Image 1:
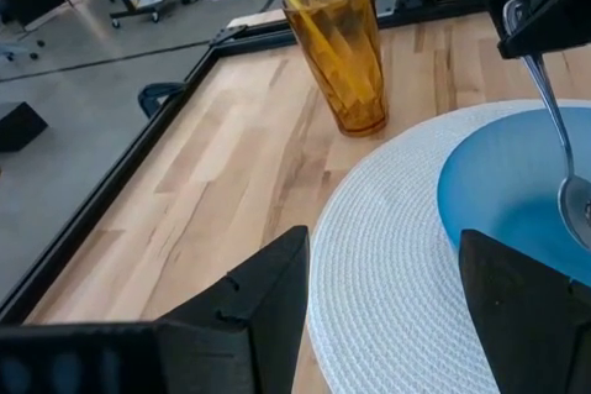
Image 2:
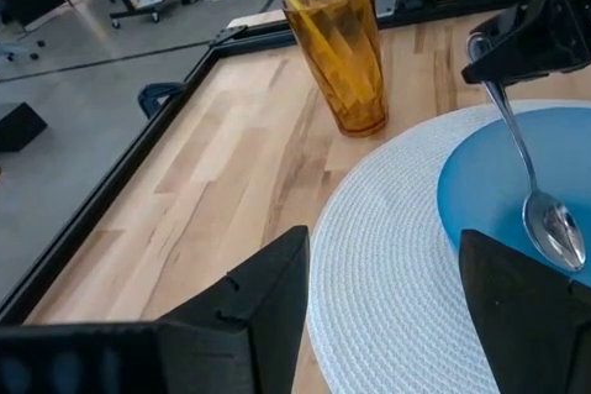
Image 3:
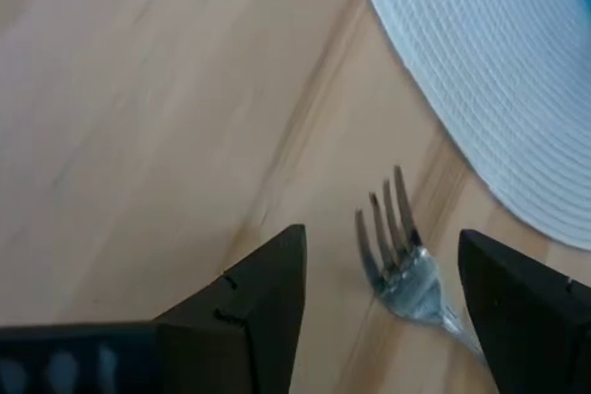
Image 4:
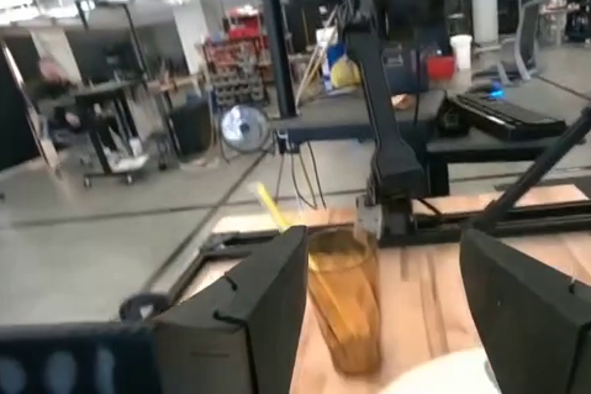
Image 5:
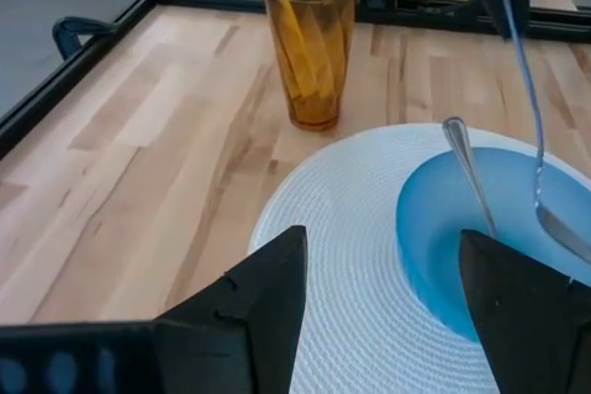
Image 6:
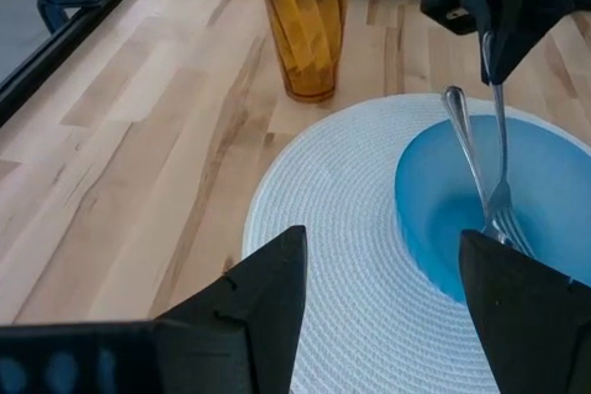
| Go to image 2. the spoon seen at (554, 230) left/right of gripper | Right. |
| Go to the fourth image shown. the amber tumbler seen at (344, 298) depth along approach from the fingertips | 25.9 cm. |
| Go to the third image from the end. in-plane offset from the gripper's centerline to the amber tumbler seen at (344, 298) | 1.8 cm left, 20.9 cm down. |
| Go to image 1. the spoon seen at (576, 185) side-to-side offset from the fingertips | 15.2 cm right. |
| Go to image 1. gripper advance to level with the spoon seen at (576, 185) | 17.2 cm. |
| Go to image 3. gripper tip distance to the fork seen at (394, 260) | 4.6 cm. |
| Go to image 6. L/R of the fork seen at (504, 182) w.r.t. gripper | Right. |
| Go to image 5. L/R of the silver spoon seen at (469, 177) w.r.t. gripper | Right. |
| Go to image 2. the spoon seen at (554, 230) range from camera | 29.9 cm. |
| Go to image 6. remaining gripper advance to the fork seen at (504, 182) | 24.6 cm. |
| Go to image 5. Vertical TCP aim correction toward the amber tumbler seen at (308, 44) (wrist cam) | Up. |
